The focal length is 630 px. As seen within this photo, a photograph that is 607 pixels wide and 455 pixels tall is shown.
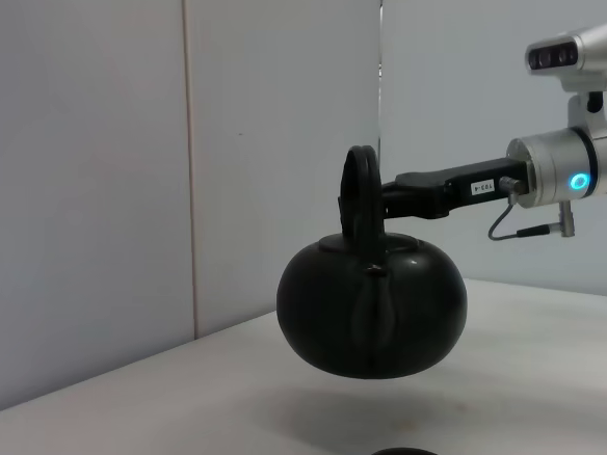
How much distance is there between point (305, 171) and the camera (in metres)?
0.820

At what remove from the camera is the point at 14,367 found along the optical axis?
0.503m

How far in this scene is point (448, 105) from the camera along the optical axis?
928 mm

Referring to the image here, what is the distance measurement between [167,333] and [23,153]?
230 mm

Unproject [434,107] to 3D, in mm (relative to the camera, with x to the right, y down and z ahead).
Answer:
(194, -177, 939)

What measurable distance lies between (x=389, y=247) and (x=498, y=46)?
0.595 m

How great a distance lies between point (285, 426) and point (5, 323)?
0.760 feet

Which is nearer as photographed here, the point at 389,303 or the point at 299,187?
the point at 389,303

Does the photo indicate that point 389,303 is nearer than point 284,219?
Yes

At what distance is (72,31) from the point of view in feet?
1.720

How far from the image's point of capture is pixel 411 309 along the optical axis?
374 millimetres

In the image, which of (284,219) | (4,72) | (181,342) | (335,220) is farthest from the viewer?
(335,220)

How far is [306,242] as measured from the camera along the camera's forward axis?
83.1 cm

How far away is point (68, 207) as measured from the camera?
20.94 inches

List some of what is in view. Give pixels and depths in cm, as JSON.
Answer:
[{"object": "handle", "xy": [359, 189], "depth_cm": 38.0}, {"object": "teapot", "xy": [373, 309], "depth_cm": 37.1}]

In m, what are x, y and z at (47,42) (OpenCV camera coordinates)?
(-0.202, -0.146, 0.507)

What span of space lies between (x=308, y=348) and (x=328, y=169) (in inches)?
19.63

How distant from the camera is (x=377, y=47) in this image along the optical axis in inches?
38.01
